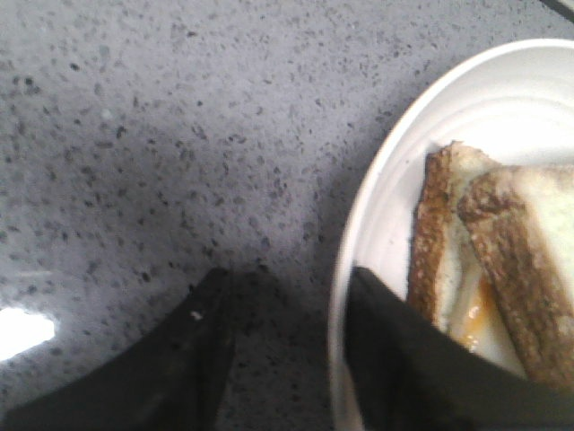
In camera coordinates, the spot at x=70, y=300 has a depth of 11 centimetres.
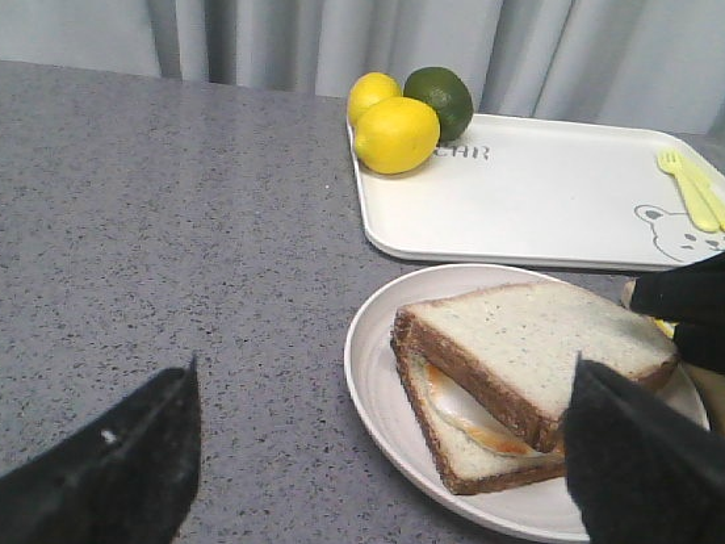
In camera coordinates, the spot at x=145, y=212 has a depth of 48 centimetres.
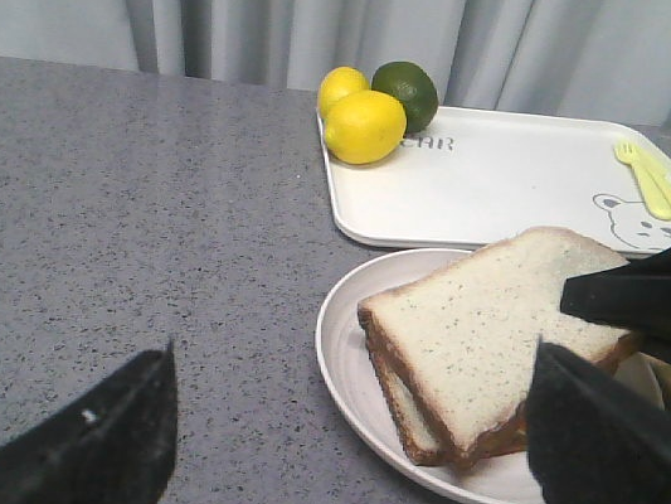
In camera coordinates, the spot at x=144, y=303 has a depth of 39 centimetres.
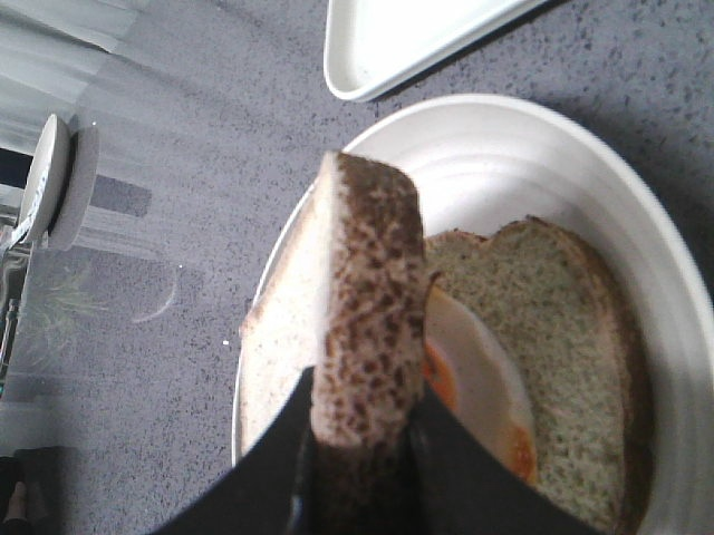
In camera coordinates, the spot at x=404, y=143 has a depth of 21 centimetres.
